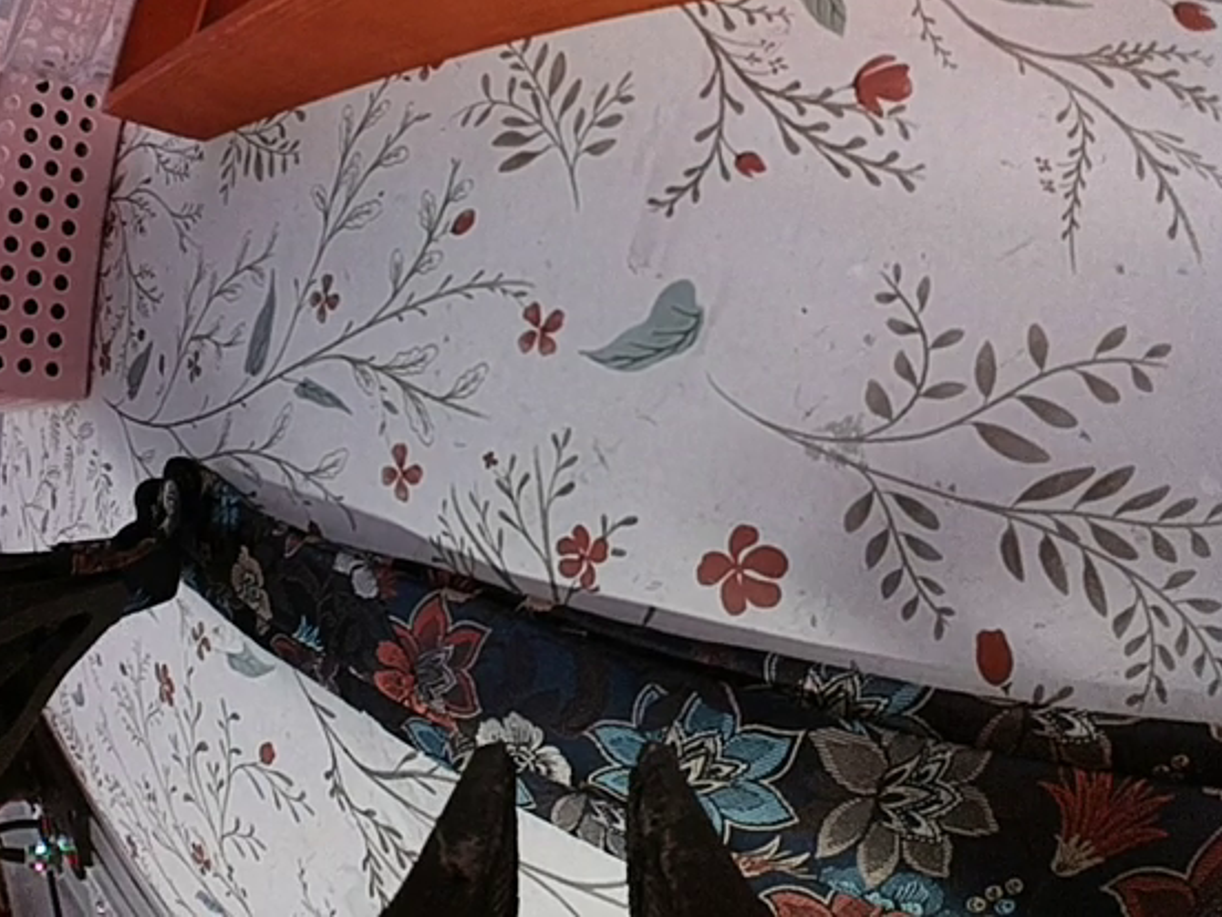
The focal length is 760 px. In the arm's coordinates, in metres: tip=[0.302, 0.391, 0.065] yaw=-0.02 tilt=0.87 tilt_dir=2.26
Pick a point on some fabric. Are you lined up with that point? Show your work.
Fabric: at (862, 794)
Where the gripper would land, going straight down: (690, 710)
Gap right in the image ≈ 0.030 m
Gap up in the image ≈ -0.012 m
Image right, in the arm's axes = (cos(yaw), sin(yaw)) = (cos(-0.02), sin(-0.02)) = (1.000, -0.020)
Image up, in the arm's axes = (-sin(yaw), cos(yaw)) = (0.020, 1.000)
Move = gap right × image right + gap up × image up = 0.030 × (1.000, -0.020) + (-0.012) × (0.020, 1.000) = (0.030, -0.013) m
Target = tip + move = (0.302, 0.391) + (0.030, -0.013) = (0.332, 0.378) m
Distance to move = √(0.030² + (-0.013)²) = 0.033 m
Lined up (within 0.02 m)? 0.033 ≥ 0.02, so no
